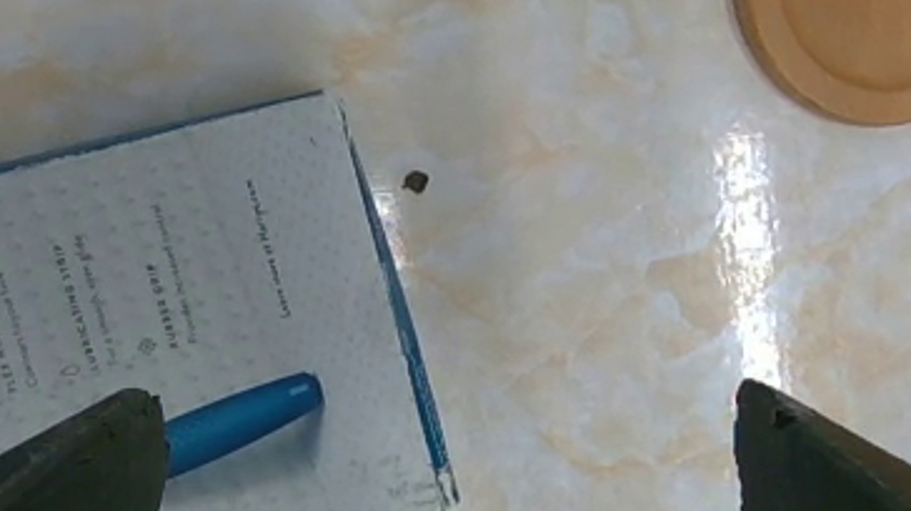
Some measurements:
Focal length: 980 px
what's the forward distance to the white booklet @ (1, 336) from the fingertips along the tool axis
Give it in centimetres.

That'd be 5.8 cm.

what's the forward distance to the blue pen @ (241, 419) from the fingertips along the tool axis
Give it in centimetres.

That'd be 4.9 cm.

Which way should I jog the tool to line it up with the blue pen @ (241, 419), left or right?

Left, judging by the image.

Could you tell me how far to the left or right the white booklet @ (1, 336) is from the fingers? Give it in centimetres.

It's 10.6 cm left.

